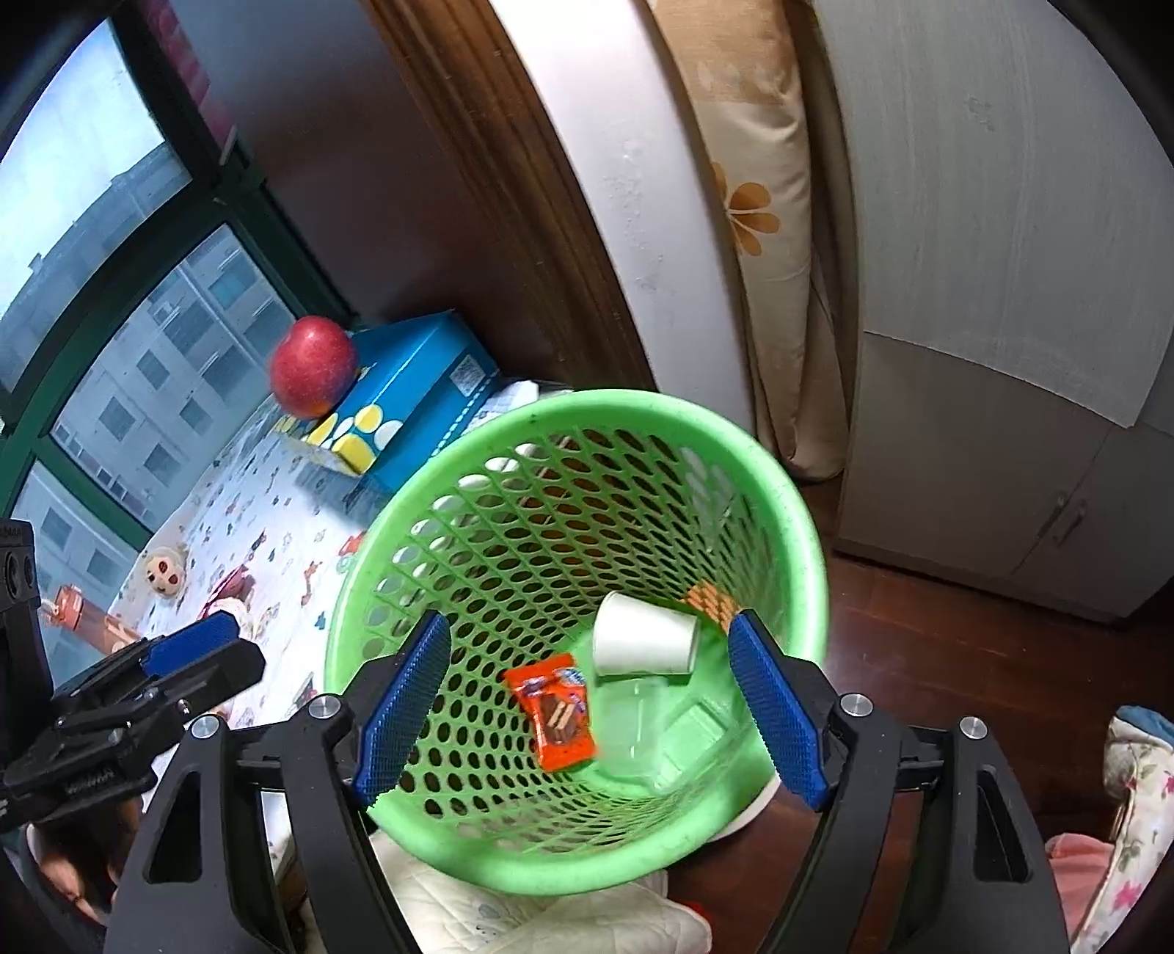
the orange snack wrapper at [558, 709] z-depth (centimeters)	36.3
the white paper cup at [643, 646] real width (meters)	0.088
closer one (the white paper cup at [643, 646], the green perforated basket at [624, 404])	green perforated basket
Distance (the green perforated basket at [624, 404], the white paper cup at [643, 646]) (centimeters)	20.4
